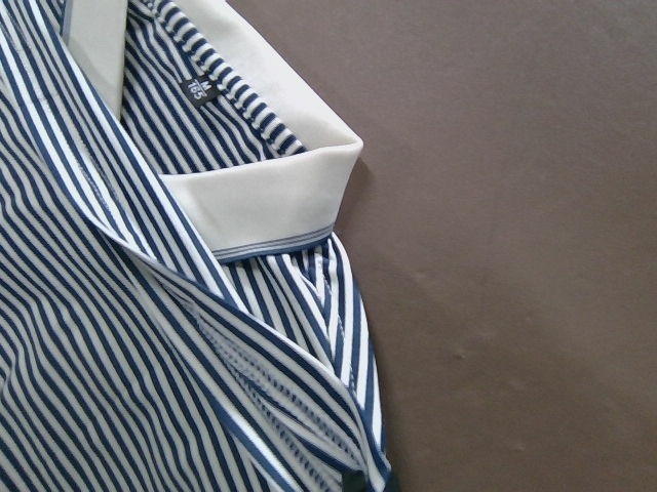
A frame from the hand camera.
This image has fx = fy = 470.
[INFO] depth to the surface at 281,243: 0.200 m
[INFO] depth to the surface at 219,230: 0.203 m
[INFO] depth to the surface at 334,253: 0.203 m
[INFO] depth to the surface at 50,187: 0.217 m
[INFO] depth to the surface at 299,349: 0.181 m
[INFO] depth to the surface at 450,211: 0.199 m
